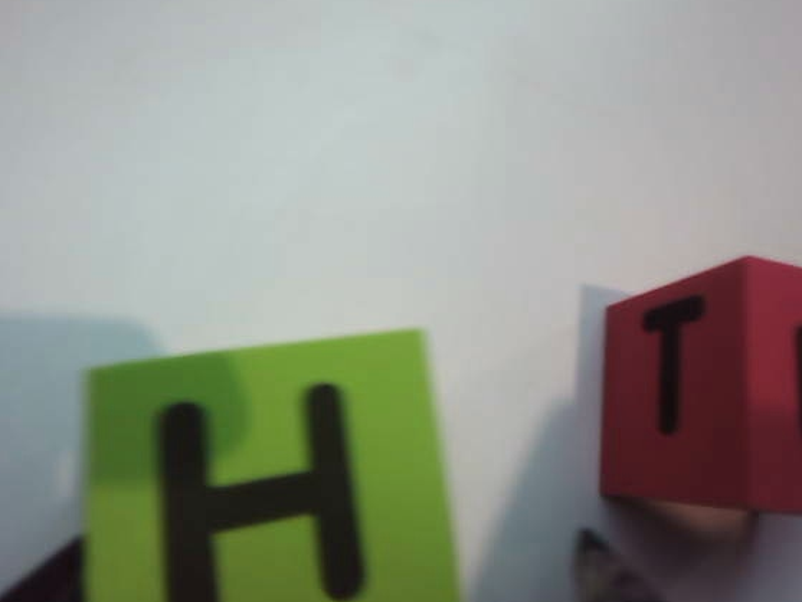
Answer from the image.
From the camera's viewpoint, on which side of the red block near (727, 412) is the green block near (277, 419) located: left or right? left
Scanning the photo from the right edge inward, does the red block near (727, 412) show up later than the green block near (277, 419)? no
